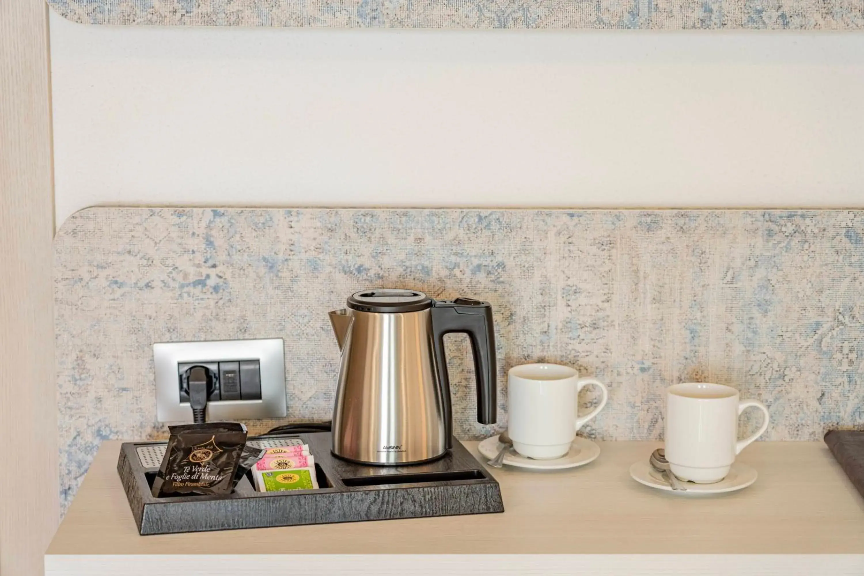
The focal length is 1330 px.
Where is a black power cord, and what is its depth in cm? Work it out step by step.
Location: (299, 428)
Edges: (261, 434), (331, 425)
Size in pixels = √((331 − 261)² + (434 − 425)²) = 71 px
Actual size ≈ 7.1 cm
Depth = focal length × actual size ÷ size in pixels = 1330 × 7.1 ÷ 71 = 133.0 cm
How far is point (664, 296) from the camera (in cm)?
137.0
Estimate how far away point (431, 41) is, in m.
1.350
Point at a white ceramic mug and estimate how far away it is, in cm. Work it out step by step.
Location: (546, 408)
Edges: (531, 457), (559, 365)
Size in pixels = √((559 − 531)² + (457 − 365)²) = 96 px
Actual size ≈ 9.2 cm
Depth = focal length × actual size ÷ size in pixels = 1330 × 9.2 ÷ 96 = 127.5 cm
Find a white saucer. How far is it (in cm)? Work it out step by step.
Location: (724, 485)
Edges: (630, 474), (755, 481)
Size in pixels = √((755 − 630)² + (481 − 474)²) = 125 px
Actual size ≈ 11.8 cm
Depth = focal length × actual size ÷ size in pixels = 1330 × 11.8 ÷ 125 = 125.6 cm
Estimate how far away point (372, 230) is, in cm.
135.2
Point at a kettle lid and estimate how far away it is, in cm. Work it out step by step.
Location: (389, 300)
Edges: (348, 300), (431, 300)
Size in pixels = 431 − 348 = 83 px
Actual size ≈ 7.7 cm
Depth = focal length × actual size ÷ size in pixels = 1330 × 7.7 ÷ 83 = 123.4 cm
